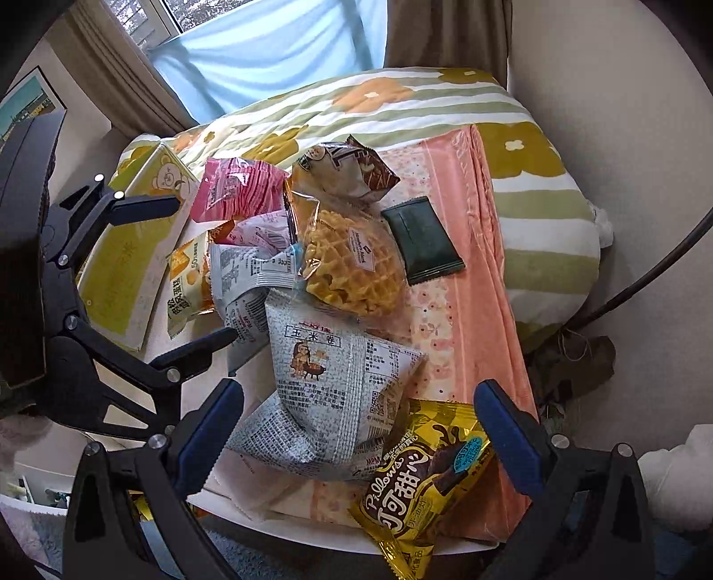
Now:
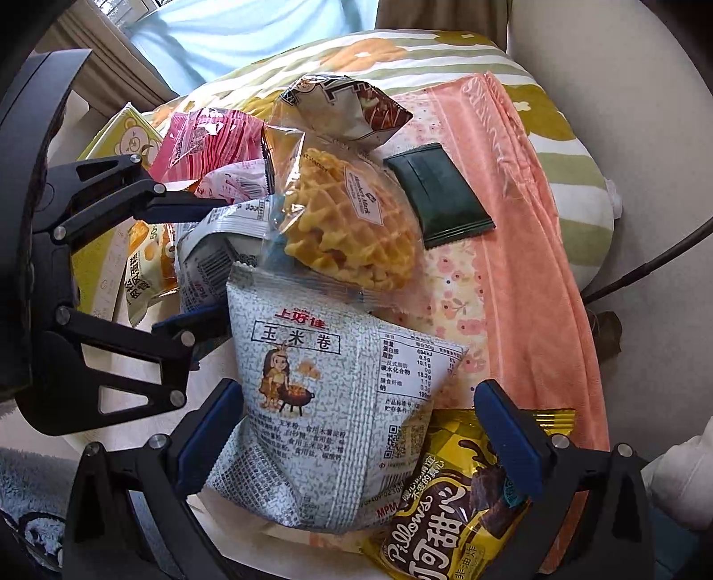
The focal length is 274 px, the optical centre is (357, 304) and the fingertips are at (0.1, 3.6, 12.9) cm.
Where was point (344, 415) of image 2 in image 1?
[344, 382]
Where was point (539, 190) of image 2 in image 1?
[494, 238]
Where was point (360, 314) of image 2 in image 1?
[356, 330]
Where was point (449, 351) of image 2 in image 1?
[411, 353]
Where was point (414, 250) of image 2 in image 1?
[398, 288]
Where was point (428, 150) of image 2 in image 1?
[416, 203]
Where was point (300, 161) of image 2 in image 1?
[316, 225]
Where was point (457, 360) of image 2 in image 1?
[418, 360]
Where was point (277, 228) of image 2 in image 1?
[301, 274]
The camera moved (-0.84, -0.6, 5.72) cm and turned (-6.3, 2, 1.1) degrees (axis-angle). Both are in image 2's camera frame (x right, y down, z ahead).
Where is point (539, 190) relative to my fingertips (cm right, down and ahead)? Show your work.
In image 1: (494, 238)
Lens distortion: too large to triangulate
Estimated depth ≈ 11.3 cm
Right of the camera ≈ 9.7 cm
Down from the camera ≈ -6.1 cm
Offset = (right, down, depth) - fingertips = (9.7, -6.1, 11.3) - (0.1, 3.6, 12.9) = (9.6, -9.7, -1.6) cm
Is that point where the fingertips would close? no
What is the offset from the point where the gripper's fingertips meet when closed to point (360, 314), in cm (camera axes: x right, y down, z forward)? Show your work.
In image 1: (356, 330)
Lens distortion: too large to triangulate
Estimated depth ≈ 12.3 cm
Right of the camera = (x - centre x) * depth / focal length = (360 - 357) * 12.3 / 274 = 0.1 cm
Down from the camera = (y - centre y) * depth / focal length = (314 - 304) * 12.3 / 274 = 0.4 cm
Offset = (right, down, depth) - fingertips = (0.1, 0.4, 12.3) - (0.1, 3.6, 12.9) = (0.0, -3.2, -0.6) cm
Is that point where the fingertips would close? no
